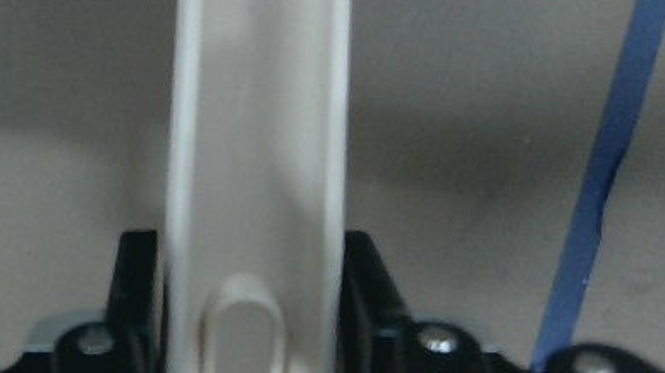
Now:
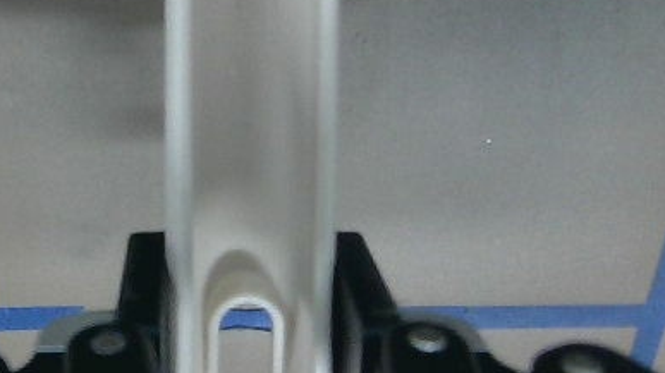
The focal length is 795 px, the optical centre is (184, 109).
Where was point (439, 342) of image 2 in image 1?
on the gripper
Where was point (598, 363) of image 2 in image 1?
on the gripper
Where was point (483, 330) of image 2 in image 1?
out of view
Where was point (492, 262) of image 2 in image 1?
out of view
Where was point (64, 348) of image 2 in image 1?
on the gripper
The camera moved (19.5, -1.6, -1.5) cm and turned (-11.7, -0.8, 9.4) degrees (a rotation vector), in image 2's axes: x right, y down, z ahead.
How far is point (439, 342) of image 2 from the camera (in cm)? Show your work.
In image 1: it moves with the camera, so can't triangulate
Depth ≈ 10.7 cm
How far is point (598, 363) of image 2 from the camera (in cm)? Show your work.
In image 1: it moves with the camera, so can't triangulate
Depth ≈ 10.3 cm
